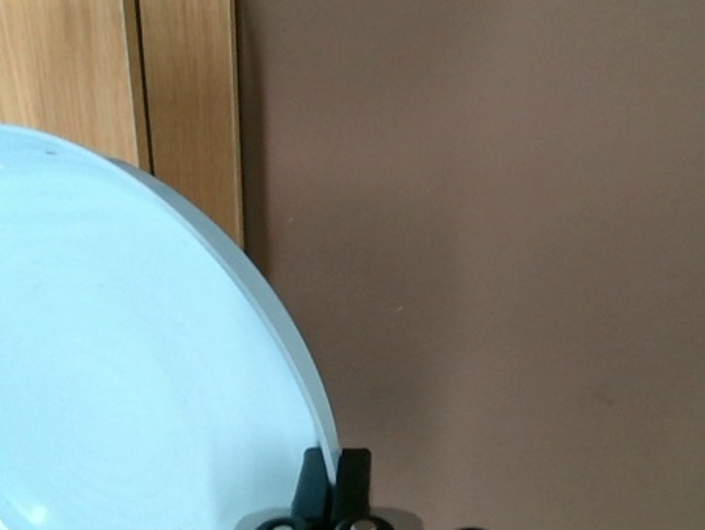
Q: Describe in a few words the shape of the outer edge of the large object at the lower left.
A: Round and curved
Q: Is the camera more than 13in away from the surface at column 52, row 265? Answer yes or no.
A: No
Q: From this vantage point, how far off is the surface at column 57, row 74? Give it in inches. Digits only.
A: 10.7
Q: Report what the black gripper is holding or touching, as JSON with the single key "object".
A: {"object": "light blue plate"}
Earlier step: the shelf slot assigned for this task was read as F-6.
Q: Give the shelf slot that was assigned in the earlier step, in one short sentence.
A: The assigned shelf slot was F-6.
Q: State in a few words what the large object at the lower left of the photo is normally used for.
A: Serving food
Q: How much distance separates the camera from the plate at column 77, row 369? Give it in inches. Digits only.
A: 7.7
